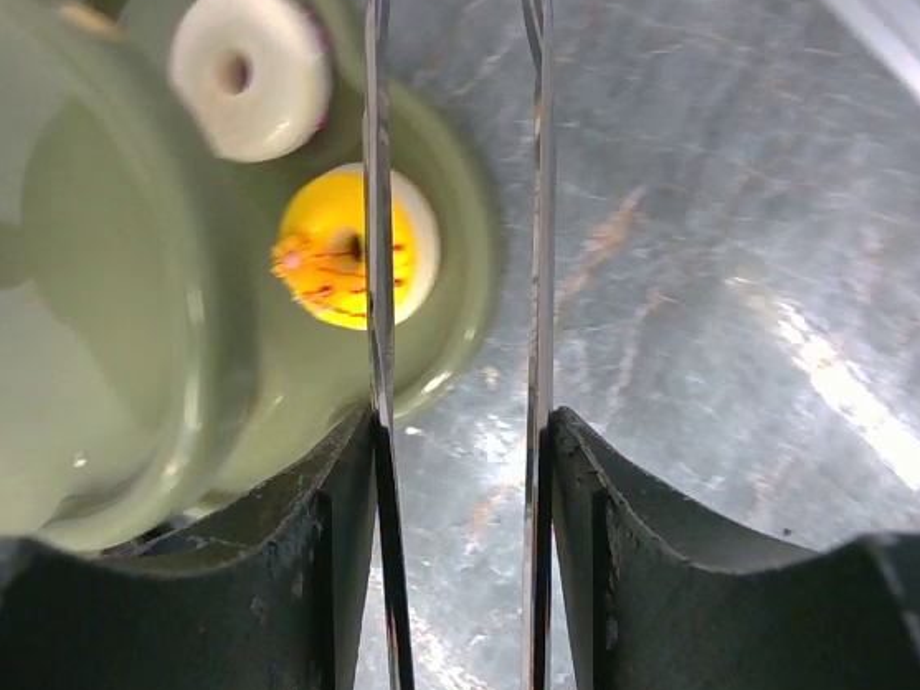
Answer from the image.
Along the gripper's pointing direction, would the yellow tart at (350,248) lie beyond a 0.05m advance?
yes
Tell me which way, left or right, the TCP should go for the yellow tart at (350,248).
left
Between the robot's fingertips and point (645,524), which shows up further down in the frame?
point (645,524)
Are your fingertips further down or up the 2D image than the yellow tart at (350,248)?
down
